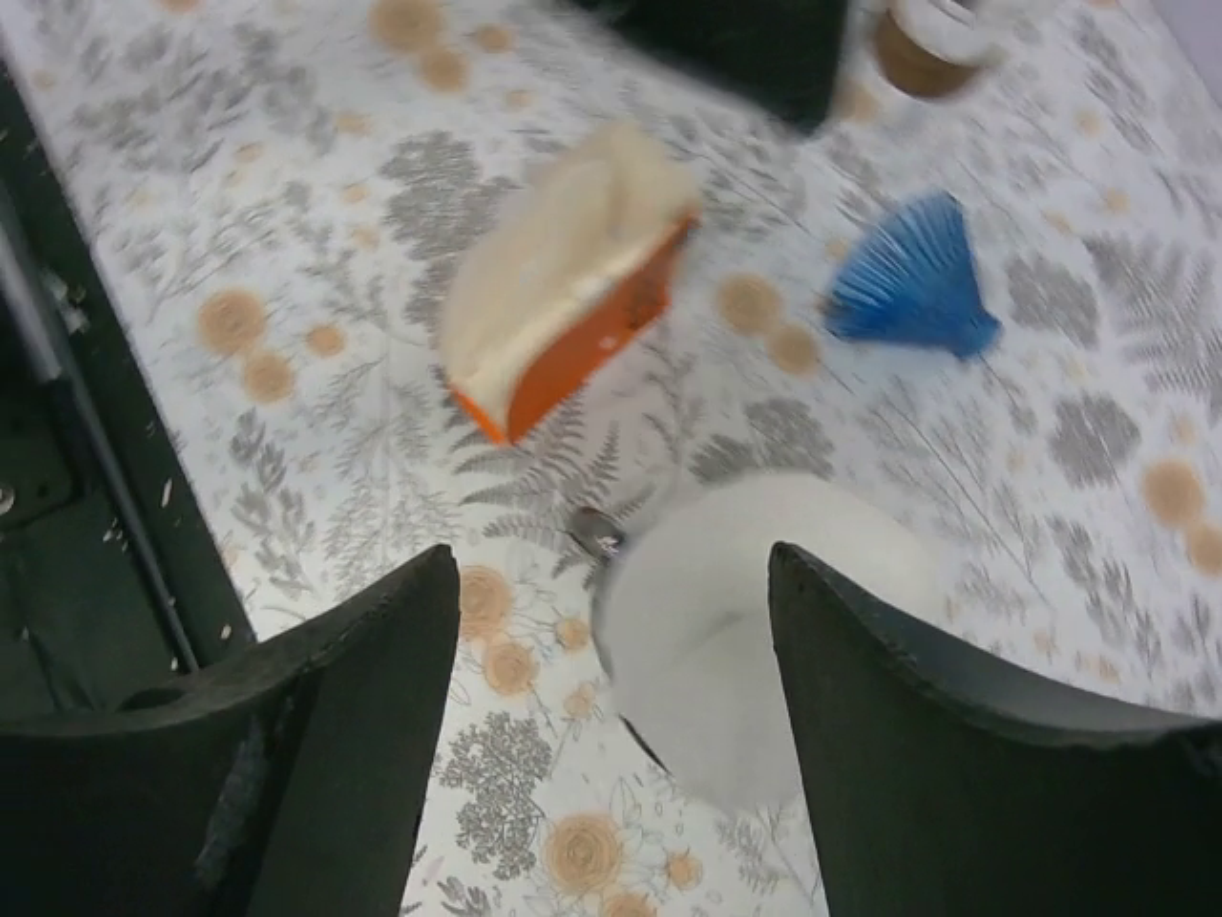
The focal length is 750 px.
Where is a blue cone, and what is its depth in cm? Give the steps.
Pixel: (905, 287)
Opposite edges: (828, 316), (974, 268)
Size in the image = sqrt((974 - 828)**2 + (316 - 268)**2) = 154 px
Physical size ~ 8.6 cm
Depth = focal length * physical size / size in the image = 750 * 8.6 / 154 = 41.9 cm
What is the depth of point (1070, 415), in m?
0.461
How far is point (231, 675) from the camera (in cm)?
8.3
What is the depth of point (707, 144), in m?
0.472
